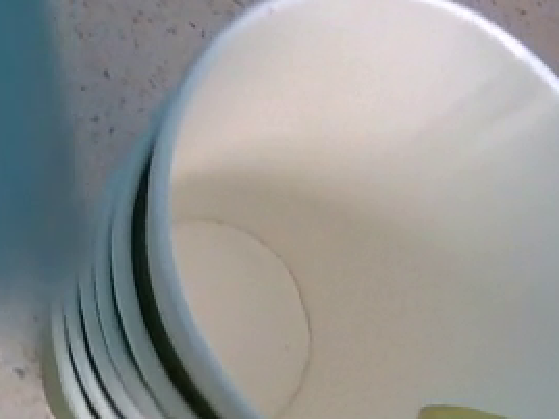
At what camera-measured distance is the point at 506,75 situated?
0.505 feet

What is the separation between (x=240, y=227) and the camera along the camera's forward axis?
0.230 metres

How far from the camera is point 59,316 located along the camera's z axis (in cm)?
19.0

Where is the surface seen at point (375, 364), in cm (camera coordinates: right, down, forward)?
(2.2, 3.6, 19.7)

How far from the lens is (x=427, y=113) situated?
166mm

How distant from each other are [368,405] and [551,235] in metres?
0.060

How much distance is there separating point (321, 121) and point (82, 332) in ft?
0.224

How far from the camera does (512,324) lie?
0.163 meters

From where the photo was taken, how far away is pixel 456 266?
17.7 cm

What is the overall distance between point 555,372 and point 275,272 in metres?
0.097

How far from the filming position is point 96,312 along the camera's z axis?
0.499 ft

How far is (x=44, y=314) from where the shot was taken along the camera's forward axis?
295 millimetres

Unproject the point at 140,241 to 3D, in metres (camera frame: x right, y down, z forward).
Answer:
(-0.022, 0.005, 0.126)

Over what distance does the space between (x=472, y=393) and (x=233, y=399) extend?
0.068 metres

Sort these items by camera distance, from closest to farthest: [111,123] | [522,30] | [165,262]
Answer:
[165,262], [111,123], [522,30]

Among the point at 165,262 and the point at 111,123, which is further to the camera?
the point at 111,123

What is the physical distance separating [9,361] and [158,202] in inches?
7.67

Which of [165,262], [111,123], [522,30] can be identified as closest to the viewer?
[165,262]

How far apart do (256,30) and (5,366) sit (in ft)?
0.644

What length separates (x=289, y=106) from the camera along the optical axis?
16.8 cm

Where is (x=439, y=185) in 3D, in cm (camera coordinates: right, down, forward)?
(3.3, -0.5, 17.5)
